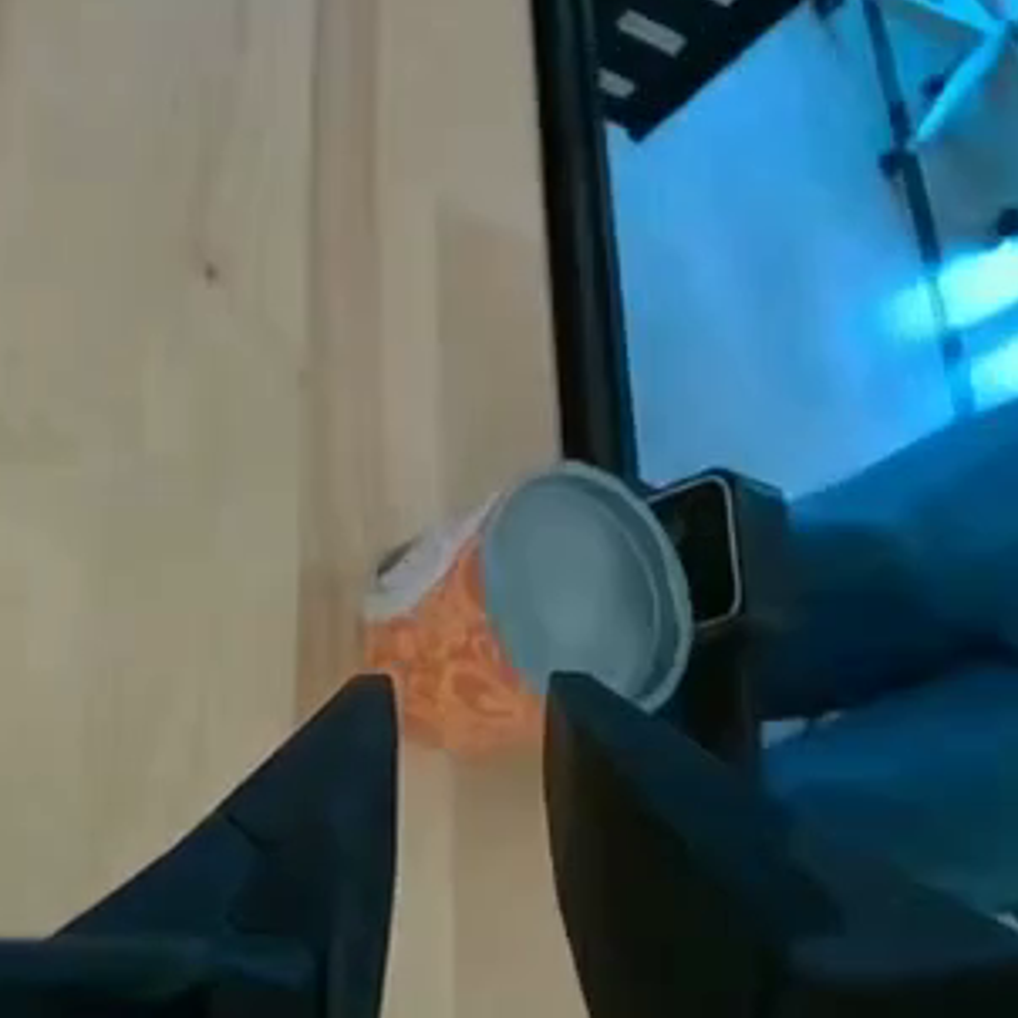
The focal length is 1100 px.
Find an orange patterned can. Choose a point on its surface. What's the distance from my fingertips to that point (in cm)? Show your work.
Where the fingertips would meet: pixel (461, 721), depth: about 11.0 cm
Orange patterned can: pixel (534, 591), depth: about 26.1 cm
Ahead = object depth - fingertip depth = 26.1 - 11.0 = 15.1 cm
Right of the fingertips: about 3.2 cm
Down from the fingertips: about -0.5 cm
Distance = sqrt(ahead^2 + right^2 + down^2) = sqrt(15.1^2 + 3.2^2 + (-0.5)^2) = 15.4 cm
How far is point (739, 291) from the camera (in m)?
1.93
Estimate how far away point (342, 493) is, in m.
0.31
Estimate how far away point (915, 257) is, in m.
2.31
